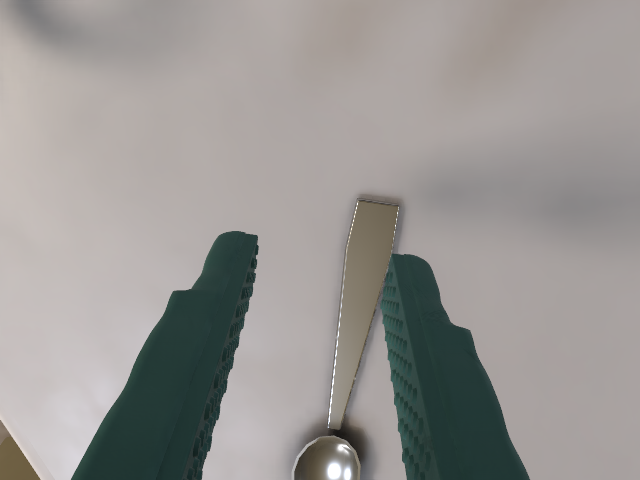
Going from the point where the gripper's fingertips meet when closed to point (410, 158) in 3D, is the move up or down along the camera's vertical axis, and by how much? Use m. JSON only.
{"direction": "up", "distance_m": 0.038}

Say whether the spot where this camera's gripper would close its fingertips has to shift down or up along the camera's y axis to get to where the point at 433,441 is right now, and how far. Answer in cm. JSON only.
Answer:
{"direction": "down", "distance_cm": 2.4}

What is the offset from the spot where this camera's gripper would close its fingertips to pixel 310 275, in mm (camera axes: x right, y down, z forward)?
(-4, 5, 65)

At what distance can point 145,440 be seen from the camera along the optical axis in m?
0.086

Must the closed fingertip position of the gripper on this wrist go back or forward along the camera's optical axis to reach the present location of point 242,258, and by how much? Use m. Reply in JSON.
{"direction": "back", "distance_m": 0.020}

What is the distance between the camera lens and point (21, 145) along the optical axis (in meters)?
0.217

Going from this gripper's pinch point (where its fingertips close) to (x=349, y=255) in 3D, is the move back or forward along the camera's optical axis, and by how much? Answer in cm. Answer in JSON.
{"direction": "forward", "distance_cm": 5.8}

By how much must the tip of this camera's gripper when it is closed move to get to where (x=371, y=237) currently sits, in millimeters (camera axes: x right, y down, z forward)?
(19, -9, 55)

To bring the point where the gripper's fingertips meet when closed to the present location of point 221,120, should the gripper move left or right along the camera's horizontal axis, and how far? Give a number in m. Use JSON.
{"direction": "left", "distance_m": 0.035}

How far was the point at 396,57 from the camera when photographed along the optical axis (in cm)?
20.2

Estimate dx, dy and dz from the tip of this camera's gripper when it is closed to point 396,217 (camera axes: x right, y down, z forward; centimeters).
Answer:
(2.8, -1.7, 5.2)

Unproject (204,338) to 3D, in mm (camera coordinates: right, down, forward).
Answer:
(-22, 18, 112)

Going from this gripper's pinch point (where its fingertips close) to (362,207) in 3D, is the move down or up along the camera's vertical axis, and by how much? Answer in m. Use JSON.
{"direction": "up", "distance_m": 0.020}

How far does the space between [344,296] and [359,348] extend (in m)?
0.024

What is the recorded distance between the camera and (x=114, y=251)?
9.15 inches

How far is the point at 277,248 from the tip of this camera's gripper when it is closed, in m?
0.064

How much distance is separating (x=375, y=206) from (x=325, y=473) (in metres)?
0.128

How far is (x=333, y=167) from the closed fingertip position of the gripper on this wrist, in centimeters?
6.0

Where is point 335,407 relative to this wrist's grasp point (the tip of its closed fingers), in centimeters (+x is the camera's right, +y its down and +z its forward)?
(0.6, 6.2, 8.5)
